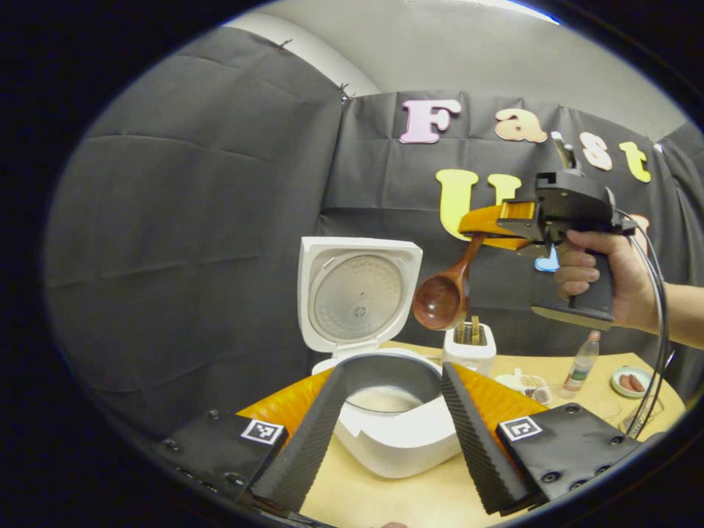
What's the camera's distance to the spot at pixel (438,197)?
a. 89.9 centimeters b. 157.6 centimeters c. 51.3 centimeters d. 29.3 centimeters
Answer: a.
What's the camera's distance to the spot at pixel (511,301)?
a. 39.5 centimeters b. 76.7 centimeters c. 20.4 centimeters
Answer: b.
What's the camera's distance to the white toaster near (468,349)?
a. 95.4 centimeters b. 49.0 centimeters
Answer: b.
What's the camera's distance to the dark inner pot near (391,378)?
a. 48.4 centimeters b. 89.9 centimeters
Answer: a.
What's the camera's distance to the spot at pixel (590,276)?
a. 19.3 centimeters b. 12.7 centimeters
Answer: b.
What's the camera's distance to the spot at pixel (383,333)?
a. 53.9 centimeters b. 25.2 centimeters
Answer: a.
